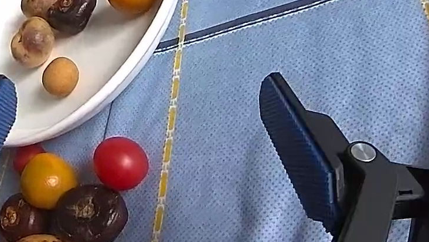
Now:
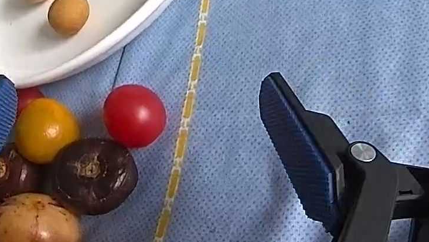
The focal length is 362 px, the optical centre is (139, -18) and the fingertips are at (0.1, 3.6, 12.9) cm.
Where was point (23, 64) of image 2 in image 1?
[24, 124]
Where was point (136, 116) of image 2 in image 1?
[122, 163]
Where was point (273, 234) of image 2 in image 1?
out of view
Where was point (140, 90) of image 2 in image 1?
[125, 141]
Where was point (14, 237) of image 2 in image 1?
out of view
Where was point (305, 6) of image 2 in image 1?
[264, 55]
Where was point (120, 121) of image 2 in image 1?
[108, 168]
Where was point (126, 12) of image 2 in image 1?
[110, 72]
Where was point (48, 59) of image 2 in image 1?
[45, 118]
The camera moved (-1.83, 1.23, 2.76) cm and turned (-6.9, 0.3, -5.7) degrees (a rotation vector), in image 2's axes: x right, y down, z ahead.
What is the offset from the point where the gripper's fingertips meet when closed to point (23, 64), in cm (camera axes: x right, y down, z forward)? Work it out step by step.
In image 1: (24, 124)
Lens distortion: too large to triangulate
Depth ≈ 23.8 cm
Right of the camera ≈ -8.1 cm
Down from the camera ≈ 5.7 cm
From the fingertips = (right, down, depth) − fingertips = (-8.1, 5.7, 23.8) − (0.1, 3.6, 12.9) = (-8.2, 2.1, 10.9) cm
Would closing now pinch that exact spot? no
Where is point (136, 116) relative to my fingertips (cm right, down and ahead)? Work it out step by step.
In image 1: (122, 163)
Lens distortion: too large to triangulate
Depth ≈ 15.8 cm
Right of the camera ≈ -0.2 cm
Down from the camera ≈ 6.1 cm
From the fingertips = (right, down, depth) − fingertips = (-0.2, 6.1, 15.8) − (0.1, 3.6, 12.9) = (-0.3, 2.5, 2.9) cm
Would closing now pinch that exact spot? no
